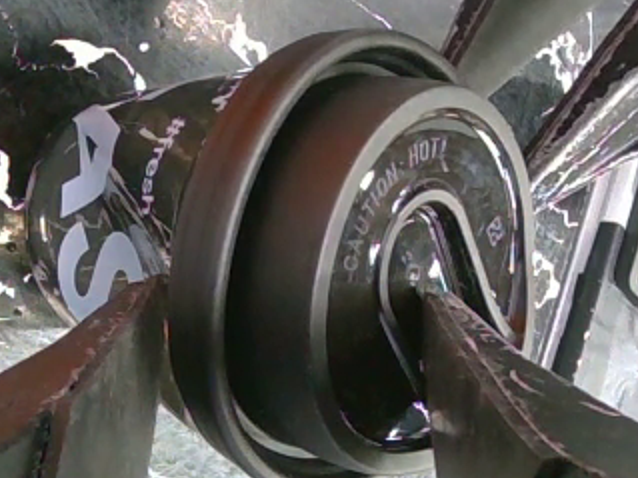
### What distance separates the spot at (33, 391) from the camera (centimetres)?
9.1 centimetres.

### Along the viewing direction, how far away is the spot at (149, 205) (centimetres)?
14.0 centimetres.

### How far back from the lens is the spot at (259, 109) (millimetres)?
120 millimetres.

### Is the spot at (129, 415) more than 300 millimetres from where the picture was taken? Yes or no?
No.

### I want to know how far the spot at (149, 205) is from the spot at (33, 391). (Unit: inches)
2.1 inches.

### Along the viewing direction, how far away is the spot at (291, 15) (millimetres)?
252 millimetres.

